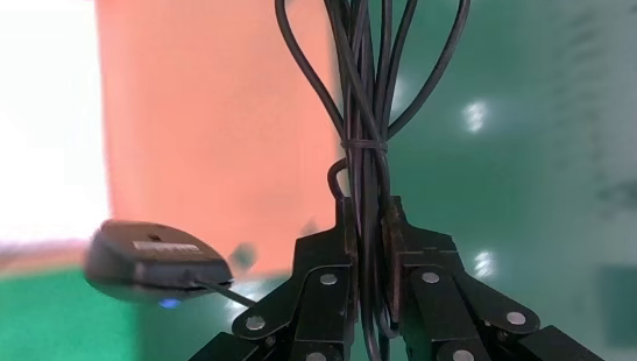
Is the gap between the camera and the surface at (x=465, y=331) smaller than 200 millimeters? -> Yep
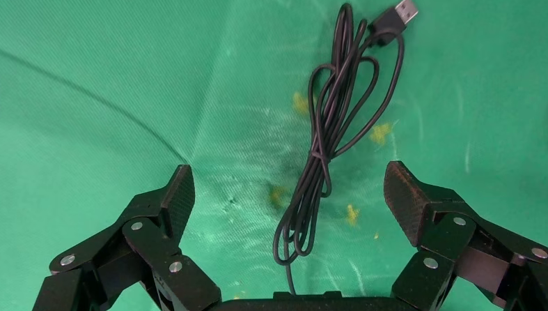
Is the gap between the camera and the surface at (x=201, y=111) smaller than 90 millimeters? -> Nope
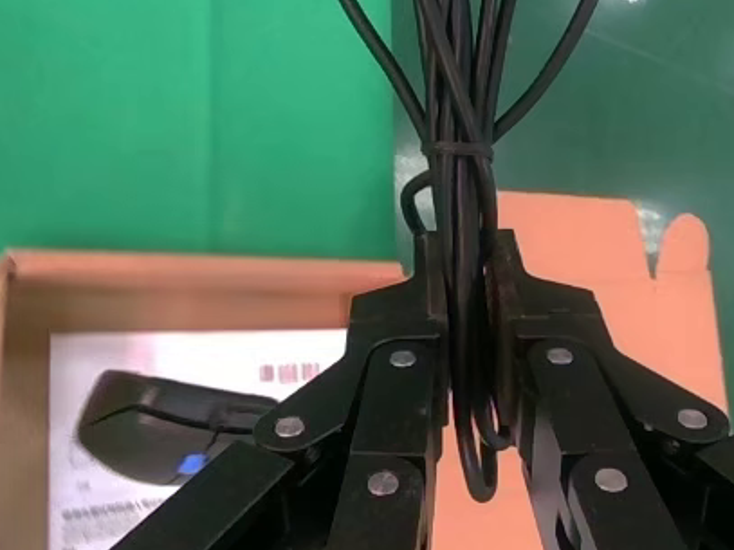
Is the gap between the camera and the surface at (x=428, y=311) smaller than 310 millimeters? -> Yep
